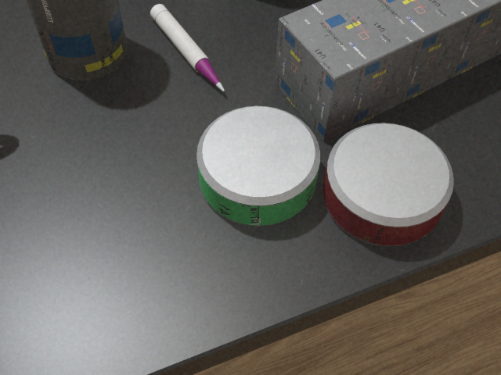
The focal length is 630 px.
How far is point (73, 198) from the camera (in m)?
0.447
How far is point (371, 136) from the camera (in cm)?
43.6
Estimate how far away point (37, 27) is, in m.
0.473
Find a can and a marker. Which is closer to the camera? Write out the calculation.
Can: pixel (387, 183), depth ≈ 41.4 cm
Marker: pixel (184, 44), depth ≈ 51.3 cm
Depths: 41.4 < 51.3
Closer to the camera: can
